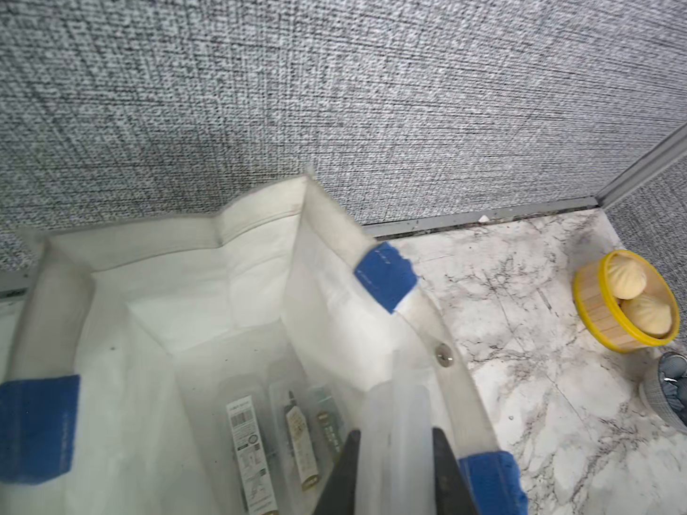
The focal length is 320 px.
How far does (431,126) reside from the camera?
0.381 meters

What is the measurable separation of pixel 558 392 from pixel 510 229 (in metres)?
0.264

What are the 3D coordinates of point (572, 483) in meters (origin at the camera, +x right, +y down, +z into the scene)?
(0.305, 0.283, 0.379)

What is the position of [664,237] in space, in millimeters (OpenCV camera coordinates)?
(687, -41, 591)

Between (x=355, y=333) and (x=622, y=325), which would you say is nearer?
(x=355, y=333)

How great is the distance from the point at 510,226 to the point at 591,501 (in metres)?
0.399

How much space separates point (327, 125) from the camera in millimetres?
342

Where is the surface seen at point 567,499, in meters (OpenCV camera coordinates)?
(0.292, 0.295, 0.370)

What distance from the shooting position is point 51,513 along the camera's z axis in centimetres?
14.0

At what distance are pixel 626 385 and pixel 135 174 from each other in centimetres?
72.8

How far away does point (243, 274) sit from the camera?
25.6cm

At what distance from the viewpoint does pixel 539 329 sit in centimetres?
46.9

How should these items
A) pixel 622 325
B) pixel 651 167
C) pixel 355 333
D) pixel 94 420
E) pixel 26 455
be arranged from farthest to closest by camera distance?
pixel 651 167 > pixel 622 325 > pixel 355 333 > pixel 94 420 > pixel 26 455

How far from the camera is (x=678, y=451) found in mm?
430

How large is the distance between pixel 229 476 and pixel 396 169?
0.374 metres

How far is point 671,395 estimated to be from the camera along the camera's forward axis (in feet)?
1.473

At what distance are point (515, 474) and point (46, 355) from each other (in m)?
0.235

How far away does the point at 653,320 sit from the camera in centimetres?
45.2

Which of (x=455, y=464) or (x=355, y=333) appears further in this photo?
(x=355, y=333)

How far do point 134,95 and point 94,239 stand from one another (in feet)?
0.510

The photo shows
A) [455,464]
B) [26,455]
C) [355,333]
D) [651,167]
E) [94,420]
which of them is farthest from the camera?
[651,167]

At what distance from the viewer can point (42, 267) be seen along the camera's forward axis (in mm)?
157

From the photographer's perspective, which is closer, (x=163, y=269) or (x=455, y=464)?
(x=455, y=464)
